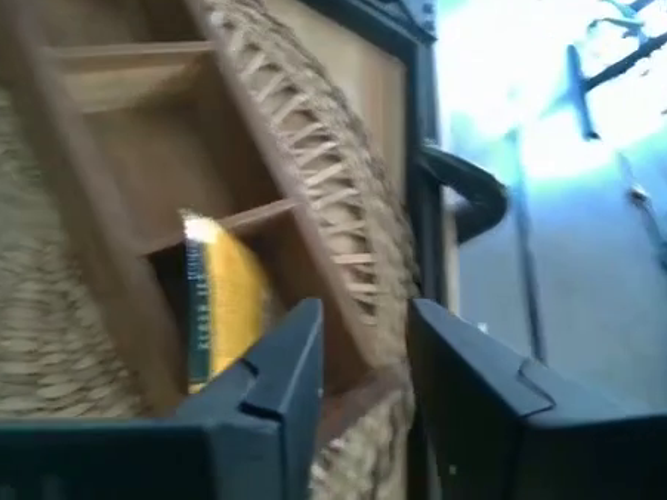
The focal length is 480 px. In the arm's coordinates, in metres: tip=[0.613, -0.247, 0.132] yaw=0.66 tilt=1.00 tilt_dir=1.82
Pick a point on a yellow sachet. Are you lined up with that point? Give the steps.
Yellow sachet: pixel (215, 315)
Where the gripper would land if lowered straight down: (199, 402)
Offset right in the image: about -0.018 m (as if seen from straight overhead; perspective puts the point's pixel right of the landing spot)
Offset up in the image: about 0.015 m
Image right, in the arm's axes = (cos(yaw), sin(yaw)) = (cos(0.66), sin(0.66)) = (0.790, 0.613)
Image up, in the arm's axes = (-sin(yaw), cos(yaw)) = (-0.613, 0.790)
Move = offset right * image right + offset up * image up = -0.018 * (0.790, 0.613) + 0.015 * (-0.613, 0.790) = (-0.023, 0.001) m
Target = tip + move = (0.613, -0.247) + (-0.023, 0.001) = (0.590, -0.246) m
Distance to move = sqrt((-0.023)^2 + 0.001^2) = 0.023 m
Lined up (within 0.02 m)? 0.023 >= 0.02, so no
